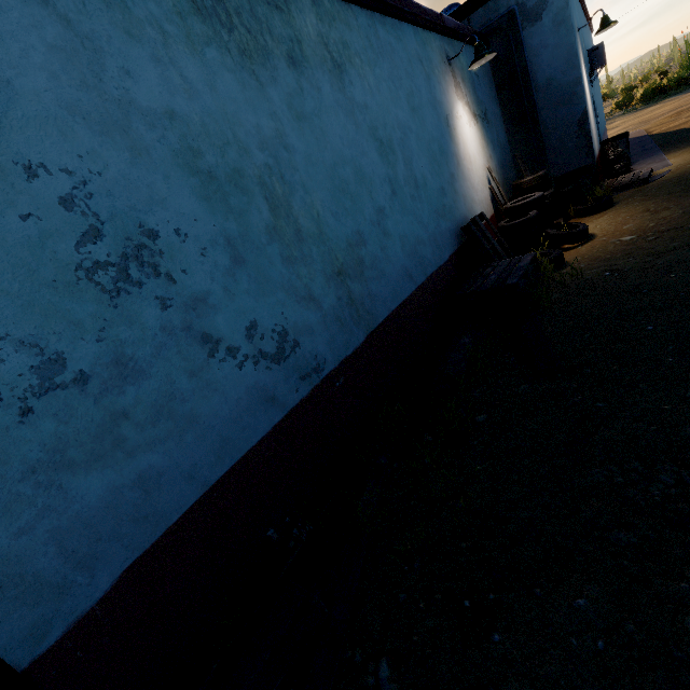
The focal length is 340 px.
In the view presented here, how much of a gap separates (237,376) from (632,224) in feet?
21.6

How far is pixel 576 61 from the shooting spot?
7309 mm

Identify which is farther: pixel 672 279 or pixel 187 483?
pixel 672 279

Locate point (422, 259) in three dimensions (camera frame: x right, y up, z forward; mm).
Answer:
(1005, 1118, 4500)

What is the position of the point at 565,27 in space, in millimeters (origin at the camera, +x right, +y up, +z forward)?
(4568, 6579, 7148)

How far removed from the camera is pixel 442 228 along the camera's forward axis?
509cm

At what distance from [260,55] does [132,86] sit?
127cm

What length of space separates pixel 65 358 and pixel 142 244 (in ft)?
2.43

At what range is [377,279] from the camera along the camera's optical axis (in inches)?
146

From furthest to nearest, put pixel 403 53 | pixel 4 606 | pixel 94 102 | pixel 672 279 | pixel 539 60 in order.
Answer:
pixel 539 60
pixel 403 53
pixel 672 279
pixel 94 102
pixel 4 606

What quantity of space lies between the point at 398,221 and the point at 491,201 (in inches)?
155

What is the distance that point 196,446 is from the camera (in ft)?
6.82

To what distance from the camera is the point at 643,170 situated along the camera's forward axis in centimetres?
814

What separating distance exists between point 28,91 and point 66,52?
0.34 meters

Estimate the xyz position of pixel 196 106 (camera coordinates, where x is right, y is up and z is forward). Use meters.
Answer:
(-1.00, 1.61, 2.33)

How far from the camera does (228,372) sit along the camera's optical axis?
7.50ft

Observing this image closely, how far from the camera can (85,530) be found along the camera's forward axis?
5.41 ft

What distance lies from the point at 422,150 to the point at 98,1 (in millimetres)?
3901

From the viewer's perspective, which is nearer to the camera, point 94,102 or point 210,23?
point 94,102

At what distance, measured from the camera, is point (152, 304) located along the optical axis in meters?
1.98

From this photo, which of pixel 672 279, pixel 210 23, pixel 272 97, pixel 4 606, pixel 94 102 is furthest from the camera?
pixel 672 279

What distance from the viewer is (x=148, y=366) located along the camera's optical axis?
1.93 m

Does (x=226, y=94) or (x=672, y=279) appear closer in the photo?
(x=226, y=94)
